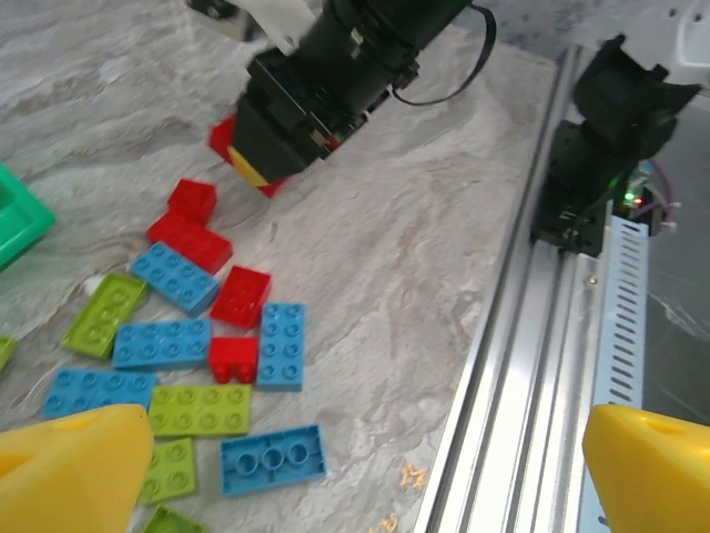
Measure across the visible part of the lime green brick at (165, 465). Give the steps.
Physical span ≈ 3.1 cm
Edges: (163, 443), (168, 497)
Span in the image = sqrt((168 - 163)^2 + (497 - 443)^2) = 54 px
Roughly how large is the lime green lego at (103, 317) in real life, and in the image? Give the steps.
Physical span ≈ 6.6 cm
Edges: (82, 353), (128, 275)
Span in the image = sqrt((128 - 82)^2 + (353 - 275)^2) = 91 px
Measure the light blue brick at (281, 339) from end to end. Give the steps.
Physical span ≈ 6.6 cm
Edges: (279, 390), (284, 303)
Span in the image = sqrt((284 - 279)^2 + (390 - 303)^2) = 87 px
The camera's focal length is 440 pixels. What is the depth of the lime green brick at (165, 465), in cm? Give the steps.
Depth = focal length * physical span / span in the image = 440 * 3.1 / 54 = 25.3 cm
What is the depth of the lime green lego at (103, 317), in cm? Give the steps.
Depth = focal length * physical span / span in the image = 440 * 6.6 / 91 = 31.9 cm
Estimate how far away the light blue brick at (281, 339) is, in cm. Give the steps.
Depth = focal length * physical span / span in the image = 440 * 6.6 / 87 = 33.4 cm
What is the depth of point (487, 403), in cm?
33.4
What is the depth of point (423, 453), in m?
0.306
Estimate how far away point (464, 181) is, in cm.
46.3
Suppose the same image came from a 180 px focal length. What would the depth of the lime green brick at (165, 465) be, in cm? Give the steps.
Depth = focal length * physical span / span in the image = 180 * 3.1 / 54 = 10.3 cm
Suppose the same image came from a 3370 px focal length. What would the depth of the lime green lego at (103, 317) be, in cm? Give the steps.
Depth = focal length * physical span / span in the image = 3370 * 6.6 / 91 = 244.4 cm
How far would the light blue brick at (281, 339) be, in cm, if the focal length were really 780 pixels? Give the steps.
Depth = focal length * physical span / span in the image = 780 * 6.6 / 87 = 59.2 cm
